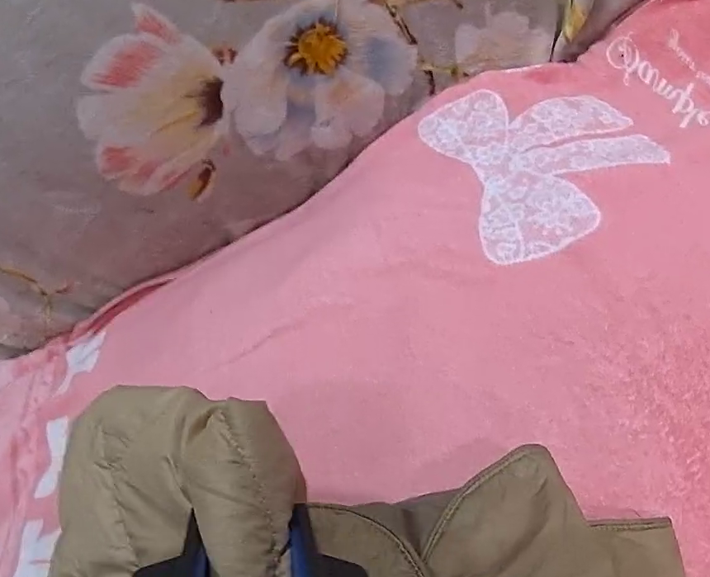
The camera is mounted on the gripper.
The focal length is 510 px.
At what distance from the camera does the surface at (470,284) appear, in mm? 405 mm
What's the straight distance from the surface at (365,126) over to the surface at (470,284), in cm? 29.0 cm
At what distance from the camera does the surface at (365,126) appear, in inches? 23.9 in
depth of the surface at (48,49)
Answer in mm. 398 mm
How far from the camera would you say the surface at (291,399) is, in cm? 41.6 cm
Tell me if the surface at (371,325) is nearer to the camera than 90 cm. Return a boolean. true
